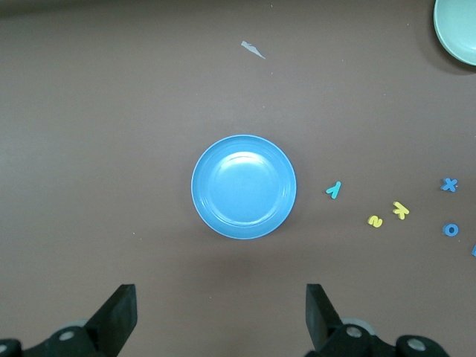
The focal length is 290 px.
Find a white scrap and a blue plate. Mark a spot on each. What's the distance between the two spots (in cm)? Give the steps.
White scrap: at (248, 46), depth ≈ 54.9 cm
Blue plate: at (243, 178), depth ≈ 55.7 cm
Gap in the image plane ≈ 25.2 cm
Depth gap = 55.7 - 54.9 = 0.8 cm
Total distance = √(gap in the image plane² + depth gap²) = √(25.2² + 0.8²) = 25.2 cm
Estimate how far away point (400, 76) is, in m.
0.544
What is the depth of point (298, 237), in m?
0.570
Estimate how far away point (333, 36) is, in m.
0.543
